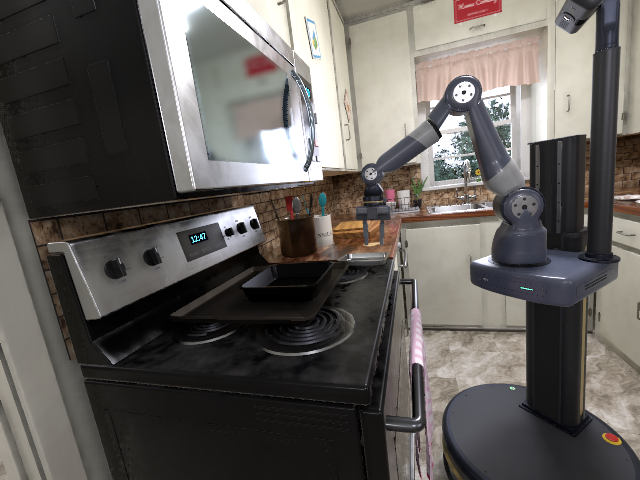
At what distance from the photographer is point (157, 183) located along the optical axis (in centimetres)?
50.1

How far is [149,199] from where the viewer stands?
1.681 feet

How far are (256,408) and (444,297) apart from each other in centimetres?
203.2

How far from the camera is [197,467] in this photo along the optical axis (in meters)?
0.618

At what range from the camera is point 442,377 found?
1819mm

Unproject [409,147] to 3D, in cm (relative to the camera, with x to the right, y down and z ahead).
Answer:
(27.4, -28.3, 92.8)

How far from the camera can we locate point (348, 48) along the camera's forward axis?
2410mm

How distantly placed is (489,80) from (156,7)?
2540mm

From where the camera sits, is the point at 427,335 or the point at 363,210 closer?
the point at 363,210

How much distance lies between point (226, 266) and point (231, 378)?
23.77 inches

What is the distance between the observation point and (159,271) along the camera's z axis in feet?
2.531

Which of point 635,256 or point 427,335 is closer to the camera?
point 635,256

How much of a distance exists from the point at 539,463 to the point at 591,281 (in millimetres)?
638

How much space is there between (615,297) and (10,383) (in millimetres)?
2604

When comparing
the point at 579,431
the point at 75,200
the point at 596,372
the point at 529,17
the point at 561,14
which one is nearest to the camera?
the point at 75,200

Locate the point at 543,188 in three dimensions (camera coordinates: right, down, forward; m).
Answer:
(0.737, -0.170, 0.999)

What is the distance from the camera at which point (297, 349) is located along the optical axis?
60.4 cm

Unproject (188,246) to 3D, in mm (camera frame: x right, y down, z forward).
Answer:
(-384, 19, 885)

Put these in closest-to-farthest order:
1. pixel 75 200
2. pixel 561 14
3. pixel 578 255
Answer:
pixel 75 200 → pixel 561 14 → pixel 578 255

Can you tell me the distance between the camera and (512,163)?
86.2 centimetres

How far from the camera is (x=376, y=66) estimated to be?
236.4 centimetres

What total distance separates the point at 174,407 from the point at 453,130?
282.0cm
